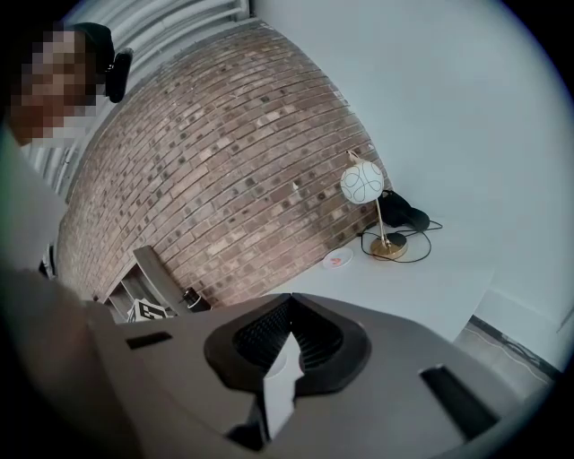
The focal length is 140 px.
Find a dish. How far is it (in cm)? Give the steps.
Pixel: (338, 259)
Edges: (322, 264), (352, 252)
Span in pixels = √((352 − 322)² + (264 − 252)²) = 32 px
Real span ≈ 15.3 cm
Distance from the camera = focal length × real span / span in pixels = 140 × 15.3 / 32 = 66.9 cm
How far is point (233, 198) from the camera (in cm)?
59.1
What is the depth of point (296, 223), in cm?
65.1
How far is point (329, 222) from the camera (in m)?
0.674
